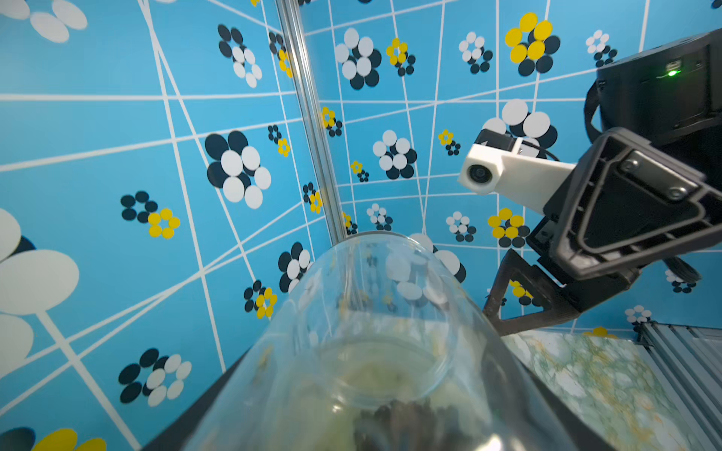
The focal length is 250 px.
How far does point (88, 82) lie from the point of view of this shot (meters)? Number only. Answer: 0.269
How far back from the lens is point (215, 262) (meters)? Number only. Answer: 0.397
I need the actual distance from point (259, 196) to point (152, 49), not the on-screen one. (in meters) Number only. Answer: 0.241
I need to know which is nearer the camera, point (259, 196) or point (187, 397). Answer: point (187, 397)
